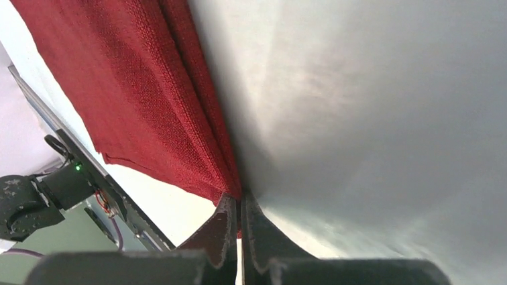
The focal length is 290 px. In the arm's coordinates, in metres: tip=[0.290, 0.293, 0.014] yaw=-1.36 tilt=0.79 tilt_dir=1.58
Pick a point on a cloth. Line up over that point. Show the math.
Cloth: pixel (119, 48)
Going straight down, the gripper lands at: (244, 190)
Error right in the picture ≈ -0.072 m
Error up in the picture ≈ 0.058 m
Picture right, in the arm's axes = (cos(yaw), sin(yaw)) = (cos(-1.36), sin(-1.36)) = (0.209, -0.978)
Picture up, in the arm's axes = (-sin(yaw), cos(yaw)) = (0.978, 0.209)
Move = error right × picture right + error up × picture up = -0.072 × (0.209, -0.978) + 0.058 × (0.978, 0.209) = (0.042, 0.083) m
Goal = tip + move = (0.290, 0.293) + (0.042, 0.083) = (0.332, 0.376) m
Length of the move = √(0.042² + 0.083²) = 0.093 m
Lined up before the move (within 0.02 m)? 0.093 ≥ 0.02, so no
